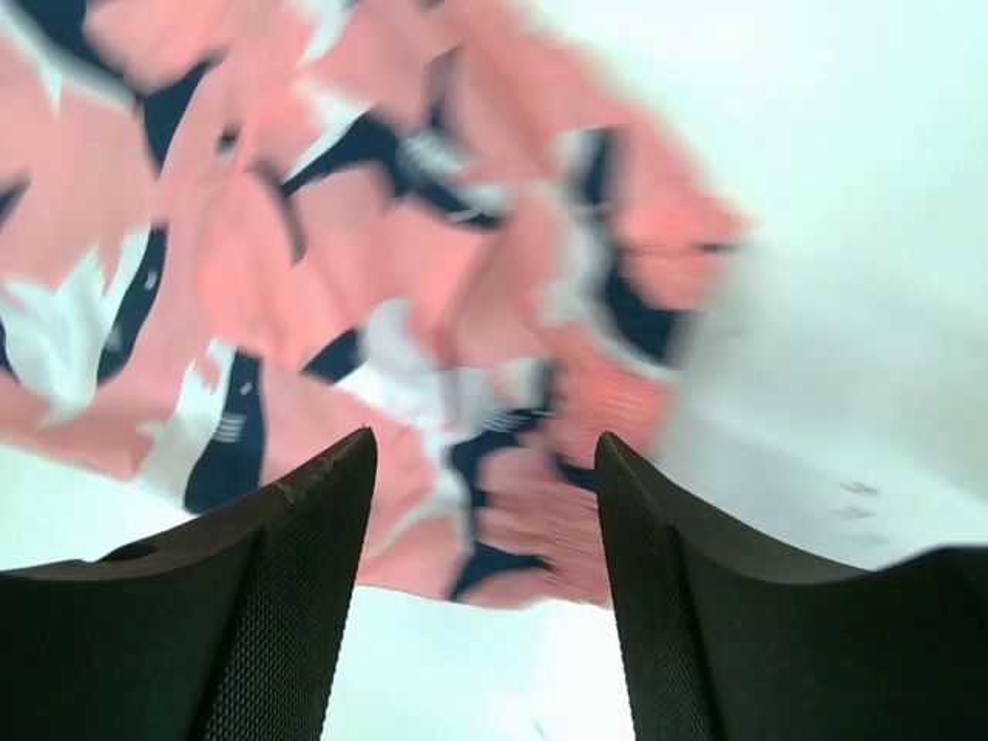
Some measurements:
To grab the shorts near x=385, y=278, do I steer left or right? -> Left
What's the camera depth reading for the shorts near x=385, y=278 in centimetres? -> 22.5 cm
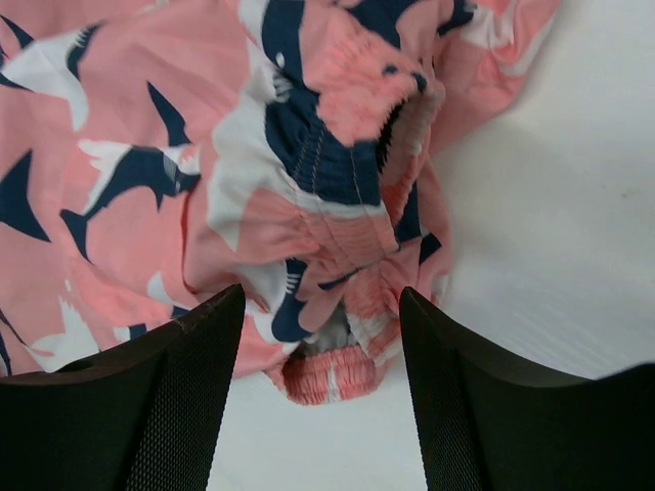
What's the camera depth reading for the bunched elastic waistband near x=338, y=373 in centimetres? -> 23.2 cm
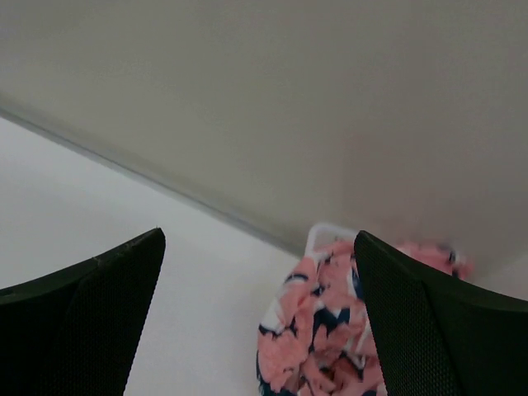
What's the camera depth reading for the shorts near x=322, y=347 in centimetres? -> 36.9 cm
